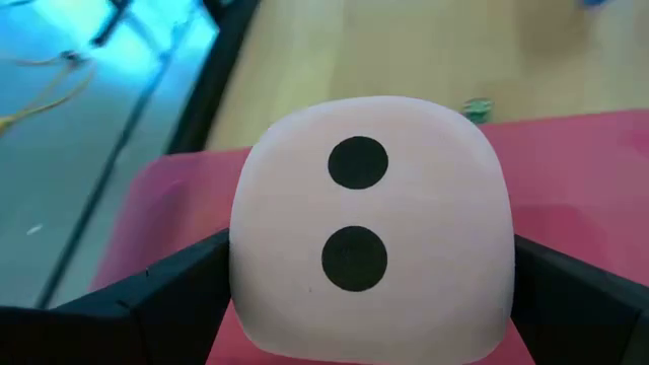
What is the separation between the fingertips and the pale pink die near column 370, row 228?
1.3 centimetres
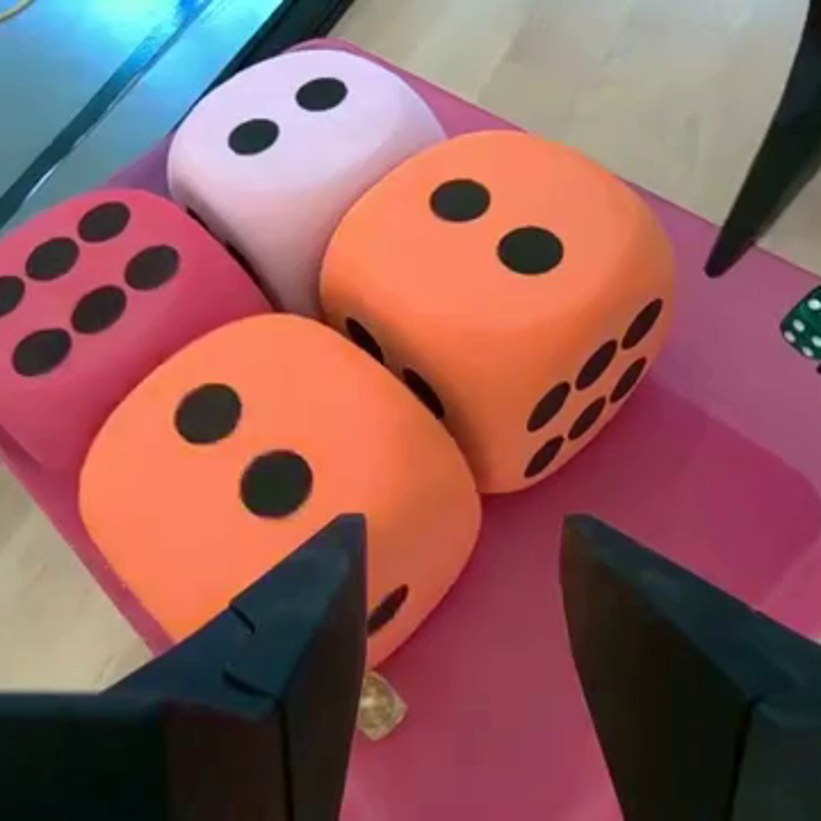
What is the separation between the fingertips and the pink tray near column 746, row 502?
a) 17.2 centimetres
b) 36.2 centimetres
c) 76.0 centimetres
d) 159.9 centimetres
a
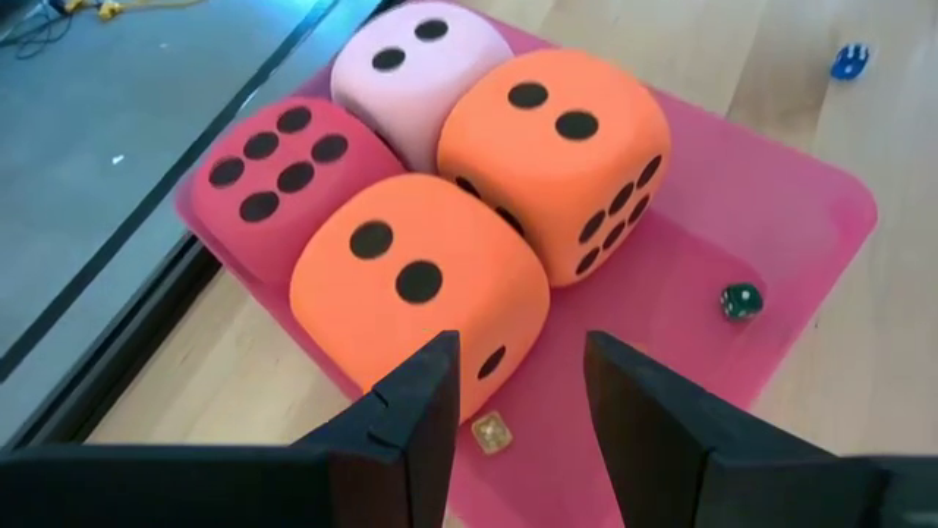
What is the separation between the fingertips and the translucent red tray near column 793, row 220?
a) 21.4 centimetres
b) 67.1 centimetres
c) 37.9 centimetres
a
